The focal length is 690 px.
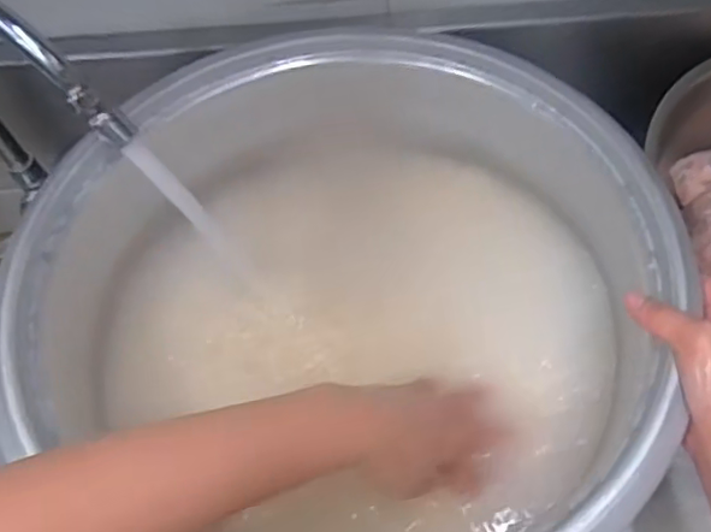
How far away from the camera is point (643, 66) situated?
2.142 feet

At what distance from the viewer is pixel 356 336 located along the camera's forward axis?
53.6 centimetres

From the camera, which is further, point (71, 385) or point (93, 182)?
point (93, 182)

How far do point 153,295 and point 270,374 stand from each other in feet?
0.351

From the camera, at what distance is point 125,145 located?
490mm

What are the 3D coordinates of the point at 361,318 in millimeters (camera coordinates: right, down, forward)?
(6, 42, 544)

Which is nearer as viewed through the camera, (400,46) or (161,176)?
(161,176)

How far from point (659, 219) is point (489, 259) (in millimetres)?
153

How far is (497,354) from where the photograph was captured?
0.518m

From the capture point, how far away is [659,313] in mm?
394

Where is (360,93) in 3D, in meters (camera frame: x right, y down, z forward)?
(0.006, -0.138, 0.573)

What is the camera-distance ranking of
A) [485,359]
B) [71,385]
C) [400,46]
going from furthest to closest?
[400,46]
[485,359]
[71,385]

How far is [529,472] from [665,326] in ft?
0.492

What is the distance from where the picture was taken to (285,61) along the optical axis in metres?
0.563

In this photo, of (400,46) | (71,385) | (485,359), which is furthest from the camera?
(400,46)

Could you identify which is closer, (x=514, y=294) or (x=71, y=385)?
(x=71, y=385)

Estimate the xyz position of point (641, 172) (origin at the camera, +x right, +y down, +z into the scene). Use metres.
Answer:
(0.196, -0.064, 0.460)

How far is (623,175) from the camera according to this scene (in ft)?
1.549

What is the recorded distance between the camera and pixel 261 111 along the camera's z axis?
0.565 m

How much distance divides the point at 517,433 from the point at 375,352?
124mm

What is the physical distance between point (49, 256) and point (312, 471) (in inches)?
9.76

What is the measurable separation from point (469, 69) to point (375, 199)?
0.419 feet

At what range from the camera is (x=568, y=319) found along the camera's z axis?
514 mm
